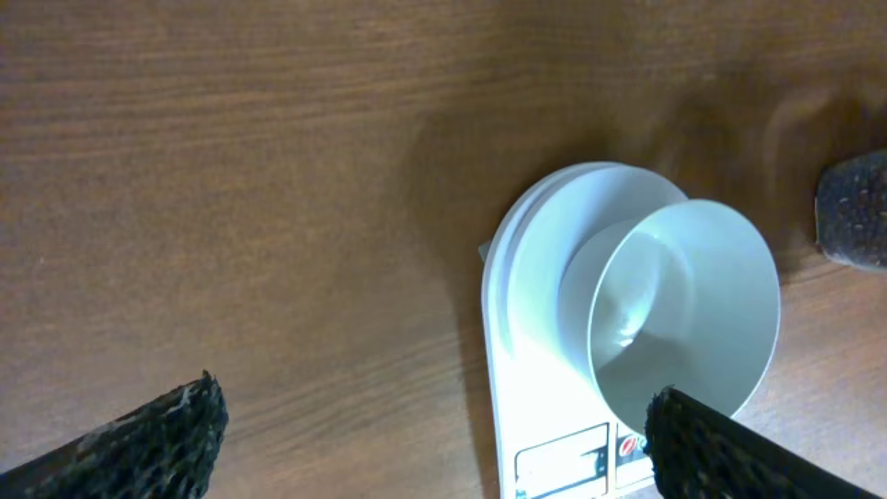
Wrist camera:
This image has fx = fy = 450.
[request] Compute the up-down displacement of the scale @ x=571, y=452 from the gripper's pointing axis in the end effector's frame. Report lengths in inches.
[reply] 6.5 in down
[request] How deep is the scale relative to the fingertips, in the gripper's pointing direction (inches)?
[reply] 4.9 in
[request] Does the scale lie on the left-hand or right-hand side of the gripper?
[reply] right
